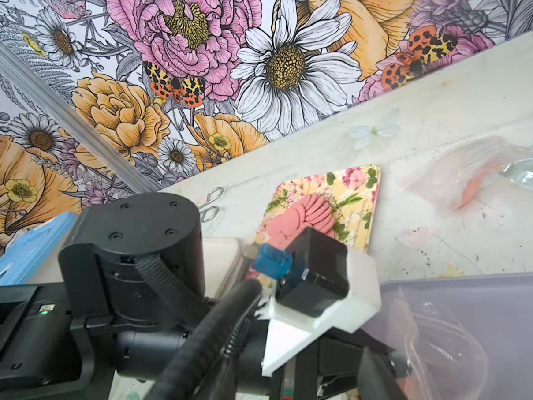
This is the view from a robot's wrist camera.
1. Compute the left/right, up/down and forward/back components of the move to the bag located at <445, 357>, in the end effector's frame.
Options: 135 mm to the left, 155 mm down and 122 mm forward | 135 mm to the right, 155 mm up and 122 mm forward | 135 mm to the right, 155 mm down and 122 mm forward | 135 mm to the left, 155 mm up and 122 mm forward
135 mm to the right, 155 mm down and 122 mm forward
